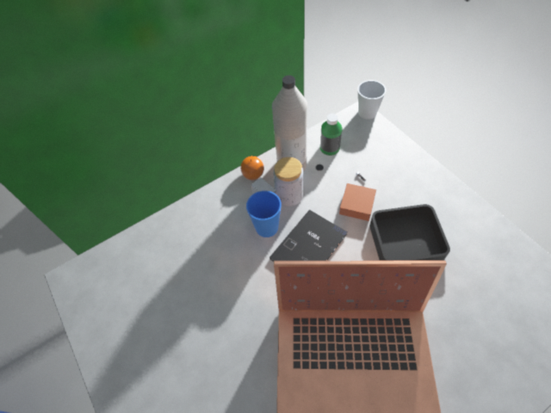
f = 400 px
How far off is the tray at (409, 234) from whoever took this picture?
Estimated at 40.8 inches.
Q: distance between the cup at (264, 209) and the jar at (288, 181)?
Somewhere around 4.2 inches.
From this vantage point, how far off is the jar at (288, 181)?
Close to 39.8 inches.
